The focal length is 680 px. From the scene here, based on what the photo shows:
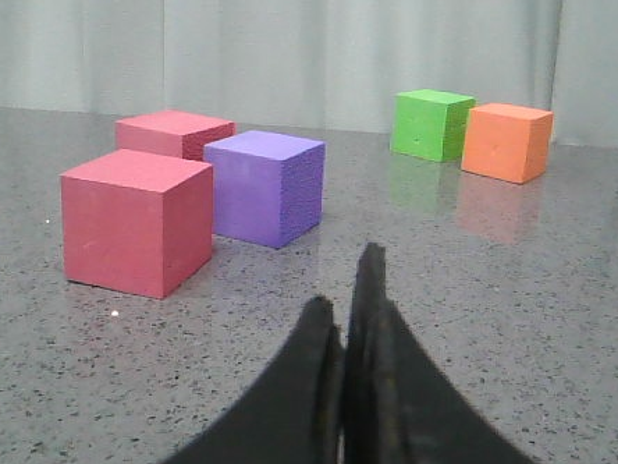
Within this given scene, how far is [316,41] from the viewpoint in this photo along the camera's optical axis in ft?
2.45

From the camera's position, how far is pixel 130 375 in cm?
30.7

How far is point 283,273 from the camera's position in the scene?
0.41 meters

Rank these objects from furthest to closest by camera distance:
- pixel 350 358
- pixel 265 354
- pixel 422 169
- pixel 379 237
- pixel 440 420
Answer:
pixel 422 169 → pixel 379 237 → pixel 265 354 → pixel 350 358 → pixel 440 420

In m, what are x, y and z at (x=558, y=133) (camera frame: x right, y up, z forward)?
(0.287, 0.113, 0.763)

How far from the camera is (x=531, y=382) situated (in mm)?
311

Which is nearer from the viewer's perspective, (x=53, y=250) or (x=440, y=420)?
(x=440, y=420)

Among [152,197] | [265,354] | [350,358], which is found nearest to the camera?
[350,358]

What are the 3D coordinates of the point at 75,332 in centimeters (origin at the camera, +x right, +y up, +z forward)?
(-11.0, -4.7, 33.9)

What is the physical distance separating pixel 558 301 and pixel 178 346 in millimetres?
212

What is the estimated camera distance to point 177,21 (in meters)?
0.74

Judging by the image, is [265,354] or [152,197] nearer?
[265,354]

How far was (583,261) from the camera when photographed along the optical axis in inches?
17.53

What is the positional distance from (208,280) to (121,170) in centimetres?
7.7

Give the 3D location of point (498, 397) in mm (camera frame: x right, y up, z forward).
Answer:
(83, -72, 299)

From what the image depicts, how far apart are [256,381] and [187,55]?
0.71 metres

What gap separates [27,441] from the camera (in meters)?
0.27

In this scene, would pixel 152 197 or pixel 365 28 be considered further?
pixel 365 28

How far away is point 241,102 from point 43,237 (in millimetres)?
372

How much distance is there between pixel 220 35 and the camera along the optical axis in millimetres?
748

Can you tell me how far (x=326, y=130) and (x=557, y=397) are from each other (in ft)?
1.71

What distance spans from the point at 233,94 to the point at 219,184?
1.143 ft

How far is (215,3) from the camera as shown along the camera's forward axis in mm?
736
